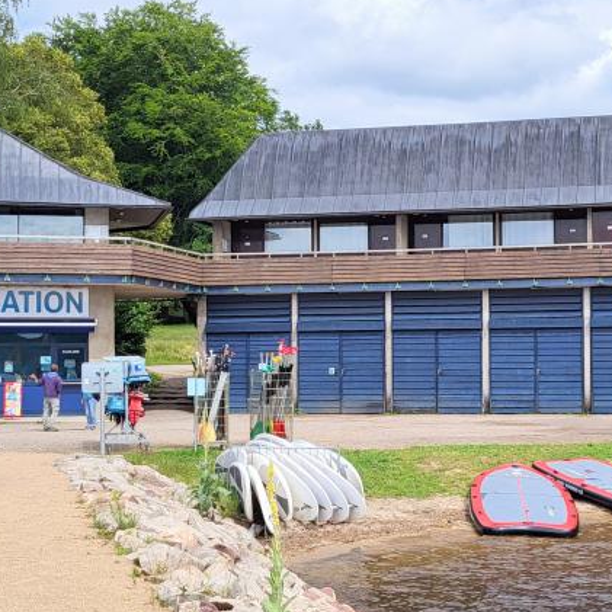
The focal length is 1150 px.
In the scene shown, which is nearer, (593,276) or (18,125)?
(593,276)

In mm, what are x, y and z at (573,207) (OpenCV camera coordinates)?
(9090, -3347, 39297)

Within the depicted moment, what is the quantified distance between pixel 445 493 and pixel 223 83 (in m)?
44.0

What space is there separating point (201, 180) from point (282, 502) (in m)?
41.7

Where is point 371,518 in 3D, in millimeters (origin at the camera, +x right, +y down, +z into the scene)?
(1184, 3838, 20561)

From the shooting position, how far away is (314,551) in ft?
57.9

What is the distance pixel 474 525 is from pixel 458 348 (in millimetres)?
18481

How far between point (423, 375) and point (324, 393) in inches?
133

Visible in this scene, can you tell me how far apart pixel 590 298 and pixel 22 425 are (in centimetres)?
1844

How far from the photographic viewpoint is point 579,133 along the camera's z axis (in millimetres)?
41428

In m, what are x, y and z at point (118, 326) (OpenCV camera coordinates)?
(-7.68, 0.84, 46.83)

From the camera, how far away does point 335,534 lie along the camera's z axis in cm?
1916

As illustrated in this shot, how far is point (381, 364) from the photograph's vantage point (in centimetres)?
3833

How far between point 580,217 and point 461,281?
5.38 m

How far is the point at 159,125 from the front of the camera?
59.6 metres

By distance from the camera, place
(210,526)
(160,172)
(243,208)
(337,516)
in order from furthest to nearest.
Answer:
1. (160,172)
2. (243,208)
3. (337,516)
4. (210,526)

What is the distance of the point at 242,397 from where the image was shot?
39829mm

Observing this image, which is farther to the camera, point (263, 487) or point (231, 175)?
point (231, 175)

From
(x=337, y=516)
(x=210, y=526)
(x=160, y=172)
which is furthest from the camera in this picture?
(x=160, y=172)

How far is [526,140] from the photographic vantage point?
41579mm

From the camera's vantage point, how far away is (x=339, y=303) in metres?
38.7

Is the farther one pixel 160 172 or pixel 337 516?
pixel 160 172

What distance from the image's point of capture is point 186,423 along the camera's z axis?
3211 centimetres
